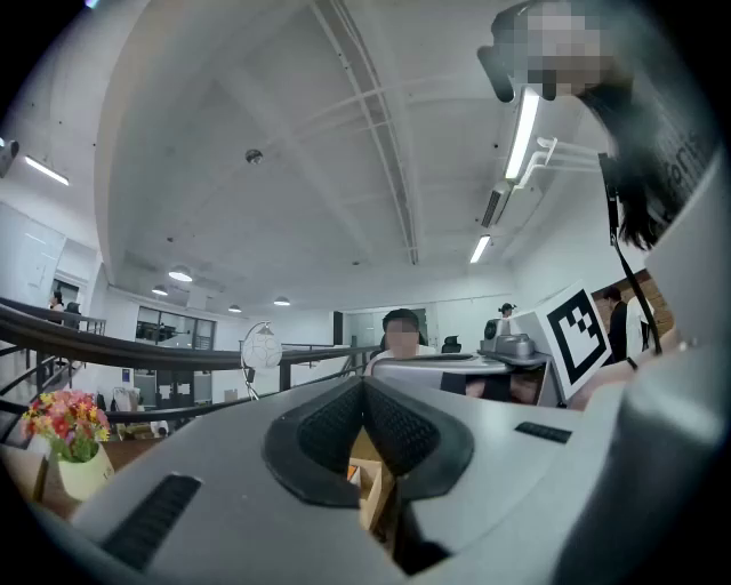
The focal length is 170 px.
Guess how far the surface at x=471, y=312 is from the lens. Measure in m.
Roughly 4.155 meters from the viewpoint.
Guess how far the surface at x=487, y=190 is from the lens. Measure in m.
Roughly 2.347 meters from the viewpoint.
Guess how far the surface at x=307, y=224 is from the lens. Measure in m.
Roughly 3.231 meters from the viewpoint.
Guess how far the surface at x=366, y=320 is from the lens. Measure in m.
Roughly 5.477 meters from the viewpoint.
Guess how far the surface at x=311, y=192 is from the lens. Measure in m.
Roughly 2.554 meters from the viewpoint.
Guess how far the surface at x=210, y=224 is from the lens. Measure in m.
Roughly 2.794 meters from the viewpoint.
